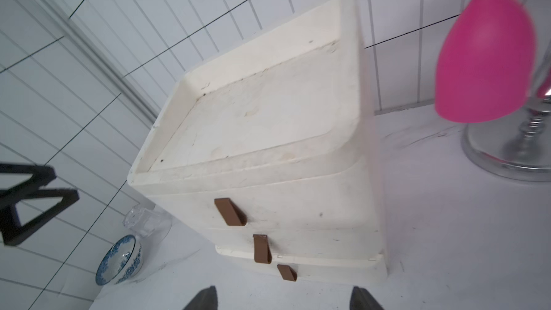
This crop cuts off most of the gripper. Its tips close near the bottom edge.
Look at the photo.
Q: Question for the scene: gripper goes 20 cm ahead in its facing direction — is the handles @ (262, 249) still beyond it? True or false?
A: false
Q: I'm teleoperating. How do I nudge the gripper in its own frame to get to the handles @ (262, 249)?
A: Shift 1.0 in to the left, 3.7 in down and 5.1 in forward.
